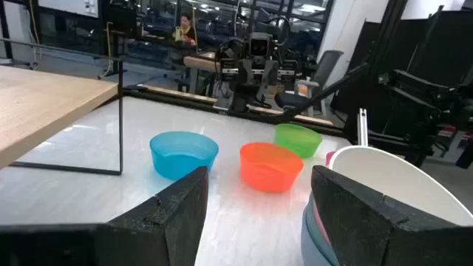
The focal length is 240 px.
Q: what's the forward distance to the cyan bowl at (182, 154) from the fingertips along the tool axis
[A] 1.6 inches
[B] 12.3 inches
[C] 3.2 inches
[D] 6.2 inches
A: B
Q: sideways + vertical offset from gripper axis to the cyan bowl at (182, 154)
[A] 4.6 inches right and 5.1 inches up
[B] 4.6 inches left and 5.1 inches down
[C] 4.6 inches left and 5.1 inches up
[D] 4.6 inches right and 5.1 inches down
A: B
